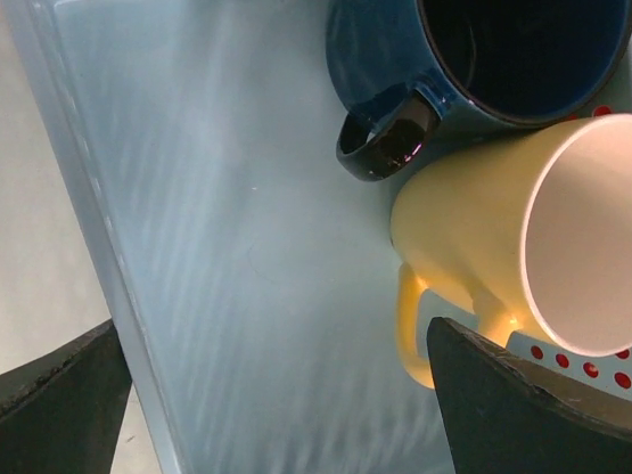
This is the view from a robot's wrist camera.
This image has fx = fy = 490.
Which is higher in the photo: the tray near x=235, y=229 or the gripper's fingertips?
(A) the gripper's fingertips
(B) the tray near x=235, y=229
B
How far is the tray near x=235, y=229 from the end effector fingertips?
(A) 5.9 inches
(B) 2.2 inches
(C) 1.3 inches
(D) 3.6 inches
D
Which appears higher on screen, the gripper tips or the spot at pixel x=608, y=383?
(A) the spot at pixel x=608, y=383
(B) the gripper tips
B
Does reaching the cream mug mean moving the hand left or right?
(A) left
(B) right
B
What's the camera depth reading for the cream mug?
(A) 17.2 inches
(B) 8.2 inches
B
